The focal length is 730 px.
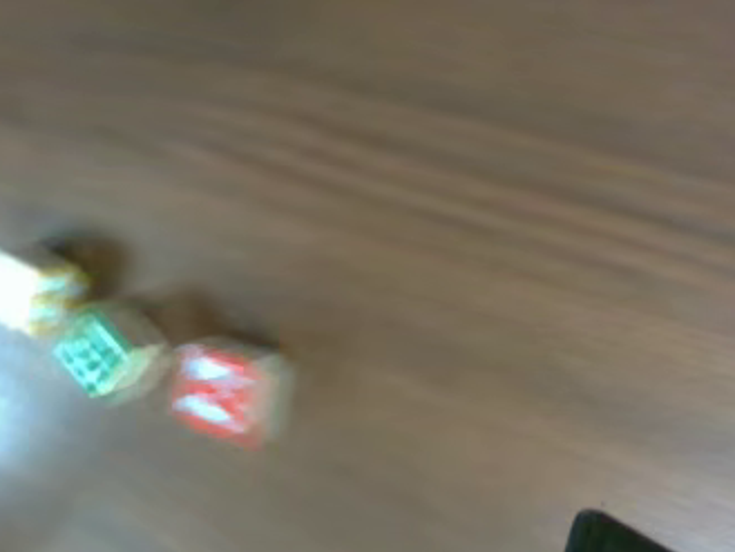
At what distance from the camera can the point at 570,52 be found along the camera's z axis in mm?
269

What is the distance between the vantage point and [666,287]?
266mm

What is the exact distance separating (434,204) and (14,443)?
0.232 m

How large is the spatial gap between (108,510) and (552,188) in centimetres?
23.7

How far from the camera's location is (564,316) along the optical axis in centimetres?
27.4

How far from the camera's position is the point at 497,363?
0.280 metres

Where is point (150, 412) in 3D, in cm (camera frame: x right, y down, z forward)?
(-9.7, 6.1, 31.5)

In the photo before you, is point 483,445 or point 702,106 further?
point 483,445

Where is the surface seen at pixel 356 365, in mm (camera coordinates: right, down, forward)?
(-5, 35, 292)

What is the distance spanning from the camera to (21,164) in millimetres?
325

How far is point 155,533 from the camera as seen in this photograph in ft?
1.041

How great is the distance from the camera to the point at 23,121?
1.061 ft

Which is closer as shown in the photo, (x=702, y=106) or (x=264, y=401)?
(x=702, y=106)

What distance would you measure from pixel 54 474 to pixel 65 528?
2.6cm

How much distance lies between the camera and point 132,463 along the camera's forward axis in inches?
12.54

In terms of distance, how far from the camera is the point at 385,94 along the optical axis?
0.284m

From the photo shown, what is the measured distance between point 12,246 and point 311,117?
0.527 feet

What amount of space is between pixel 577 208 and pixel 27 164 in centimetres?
24.1

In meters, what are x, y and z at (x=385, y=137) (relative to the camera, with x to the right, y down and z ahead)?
(0.006, -0.053, 0.285)

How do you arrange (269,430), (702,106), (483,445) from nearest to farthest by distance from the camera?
(702,106)
(483,445)
(269,430)

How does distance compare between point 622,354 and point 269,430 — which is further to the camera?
point 269,430

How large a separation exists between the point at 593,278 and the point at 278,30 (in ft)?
0.503

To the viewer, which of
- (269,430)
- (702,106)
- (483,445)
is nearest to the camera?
(702,106)
